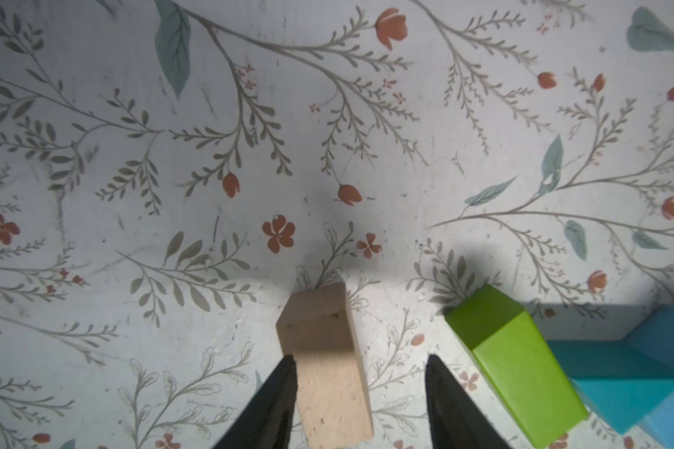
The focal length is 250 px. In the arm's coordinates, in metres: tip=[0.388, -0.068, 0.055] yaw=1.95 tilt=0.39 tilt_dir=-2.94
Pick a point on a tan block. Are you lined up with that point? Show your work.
Tan block: at (325, 362)
Where the gripper would land: (357, 353)
Offset right in the picture: about -0.013 m
Offset up in the picture: about -0.002 m
Picture right, in the arm's axes = (cos(yaw), sin(yaw)) = (cos(1.95), sin(1.95)) = (-0.370, 0.929)
Picture up, in the arm's axes = (-sin(yaw), cos(yaw)) = (-0.929, -0.370)
Move = offset right * picture right + offset up * picture up = -0.013 * (-0.370, 0.929) + (-0.002) * (-0.929, -0.370) = (0.007, -0.011) m
New position = tip + move = (0.388, -0.068) + (0.007, -0.011) = (0.395, -0.079) m
Distance to move = sqrt(0.007^2 + (-0.011)^2) = 0.013 m
Lined up (within 0.02 m)? 0.013 < 0.02, so yes
